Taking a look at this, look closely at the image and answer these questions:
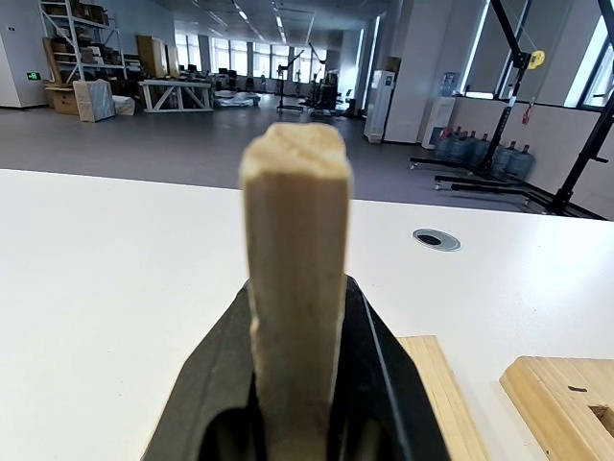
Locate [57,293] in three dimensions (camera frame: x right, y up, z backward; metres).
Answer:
(-0.197, -0.033, -0.230)

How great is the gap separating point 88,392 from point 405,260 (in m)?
0.291

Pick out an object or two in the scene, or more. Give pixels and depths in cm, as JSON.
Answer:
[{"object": "short wooden bar", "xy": [295, 241], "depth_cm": 4.5}]

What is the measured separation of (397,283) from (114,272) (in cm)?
26.0

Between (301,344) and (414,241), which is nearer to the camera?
(301,344)

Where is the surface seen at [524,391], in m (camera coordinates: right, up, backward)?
(0.132, -0.085, -0.177)

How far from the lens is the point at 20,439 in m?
0.139

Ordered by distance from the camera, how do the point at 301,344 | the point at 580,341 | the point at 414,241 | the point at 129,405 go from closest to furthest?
1. the point at 301,344
2. the point at 129,405
3. the point at 580,341
4. the point at 414,241

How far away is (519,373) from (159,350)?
231 mm

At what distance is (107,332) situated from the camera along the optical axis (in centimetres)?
20.2

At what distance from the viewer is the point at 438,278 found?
301 mm

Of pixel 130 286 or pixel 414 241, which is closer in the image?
pixel 130 286

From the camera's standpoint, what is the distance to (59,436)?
0.143 metres

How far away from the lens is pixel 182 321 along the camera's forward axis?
8.54 inches

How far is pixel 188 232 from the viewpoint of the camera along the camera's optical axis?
331mm

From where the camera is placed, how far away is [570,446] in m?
0.146

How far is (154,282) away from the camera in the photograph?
25.1 cm

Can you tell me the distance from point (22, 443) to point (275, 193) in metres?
0.194
